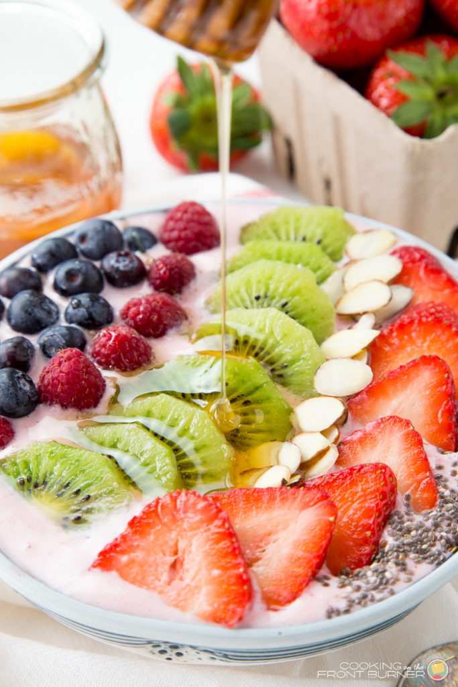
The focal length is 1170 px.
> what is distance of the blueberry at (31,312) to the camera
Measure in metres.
0.342 m.
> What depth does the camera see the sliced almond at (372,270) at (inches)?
14.1 in.
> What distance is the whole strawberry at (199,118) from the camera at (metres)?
0.477 m.
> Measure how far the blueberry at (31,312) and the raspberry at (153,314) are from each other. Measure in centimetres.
3.6 cm.
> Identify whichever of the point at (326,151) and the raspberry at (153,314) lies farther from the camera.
The point at (326,151).
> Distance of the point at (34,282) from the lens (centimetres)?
35.6 cm.
